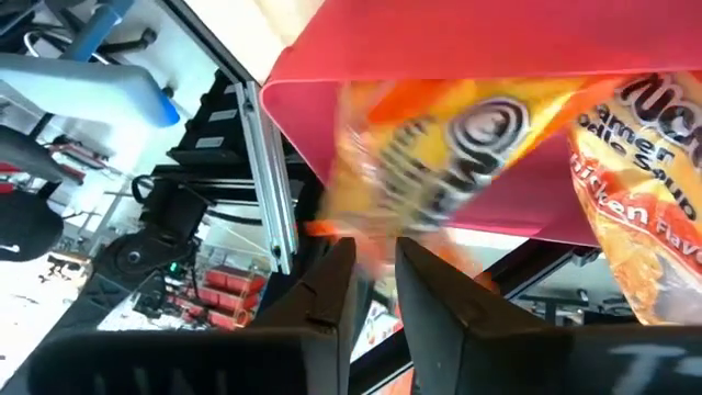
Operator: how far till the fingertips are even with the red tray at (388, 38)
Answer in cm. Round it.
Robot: 5 centimeters
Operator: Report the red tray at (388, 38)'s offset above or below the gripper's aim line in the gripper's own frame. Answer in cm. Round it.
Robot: 6 centimeters up
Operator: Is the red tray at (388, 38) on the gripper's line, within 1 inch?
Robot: no
